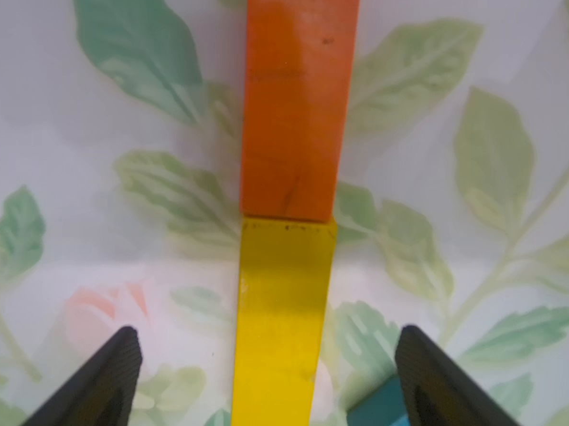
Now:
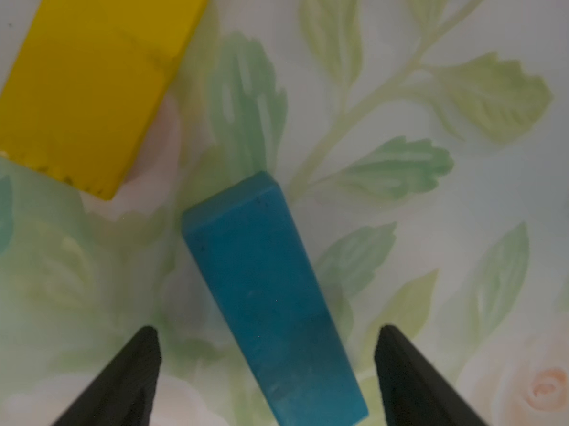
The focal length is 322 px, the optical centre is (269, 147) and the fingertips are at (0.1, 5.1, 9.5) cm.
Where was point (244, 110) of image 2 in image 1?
[367, 343]
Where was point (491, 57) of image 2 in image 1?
out of view
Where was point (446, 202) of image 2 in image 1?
out of view
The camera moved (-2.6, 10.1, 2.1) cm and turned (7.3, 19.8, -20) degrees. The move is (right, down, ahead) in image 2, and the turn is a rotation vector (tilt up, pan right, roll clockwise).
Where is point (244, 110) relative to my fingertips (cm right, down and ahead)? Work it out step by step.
Match in image 1: (367, 343)
Lens distortion: small
With the camera's turn undone = (367, 343) rotated by (-7.3, -19.8, 20) degrees = (173, 406)
Parallax in y = 406 - 110 = 296 px
Pixels from centre = 406 - 147 = 259 px
Depth = (focal length * move down - pixels from centre * move ahead) / parallax = (322 * 10.1 - 259 * 2.1) / 296 = (3252.2 - 543.9) / 296 = 2708.3 / 296 = 9.1 cm
Right of the camera = (x - centre x) * depth / focal length = (244 - 269) * 9.1 / 322 = -0.7 cm
Down from the camera = (y - centre y) * depth / focal length = (110 - 147) * 9.1 / 322 = -1.0 cm
From the fingertips = (right, down, depth) - fingertips = (-0.7, -1.0, 9.1) - (0.1, 5.1, 9.5) = (-0.8, -6.1, -0.4) cm
Between the fingers? no
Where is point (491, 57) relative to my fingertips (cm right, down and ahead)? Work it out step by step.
Match in image 1: out of view, so can't triangulate
Depth by eye: about 11.7 cm
Right of the camera: about 8.1 cm
Down from the camera: about -3.1 cm
From the fingertips = (right, down, depth) - fingertips = (8.1, -3.1, 11.7) - (0.1, 5.1, 9.5) = (8.0, -8.2, 2.2) cm
Between the fingers? no
